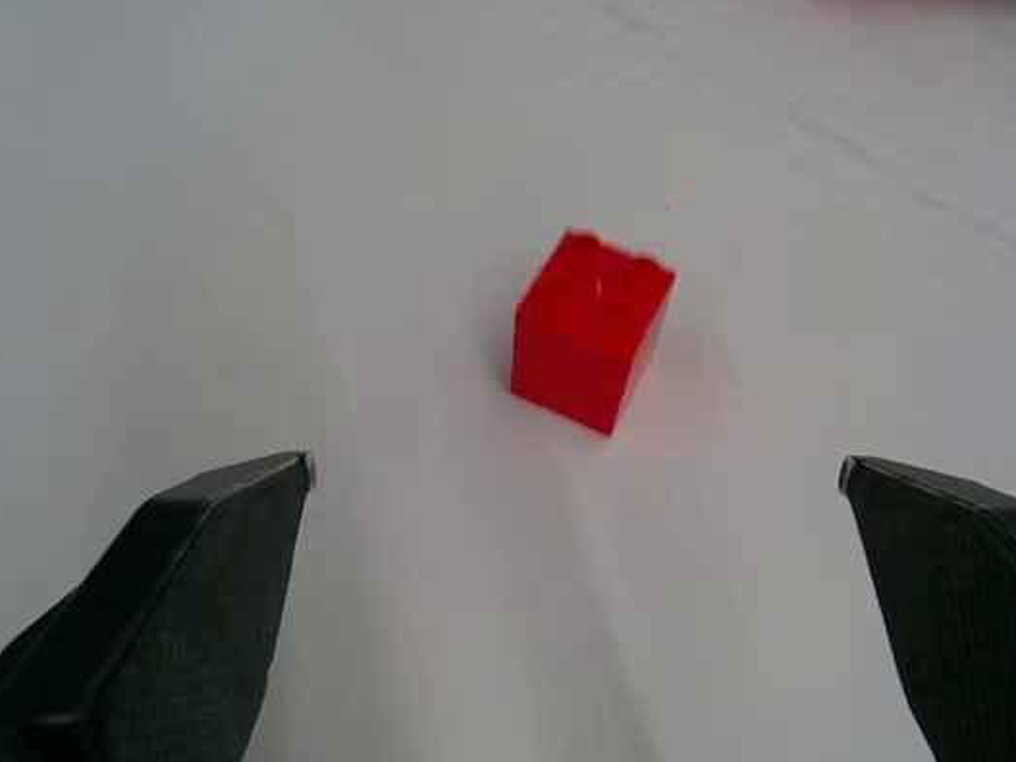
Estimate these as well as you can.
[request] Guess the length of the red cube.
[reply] 4.7 centimetres.
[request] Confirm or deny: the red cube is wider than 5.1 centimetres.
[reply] No.
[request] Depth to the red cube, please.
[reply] 18.4 centimetres.
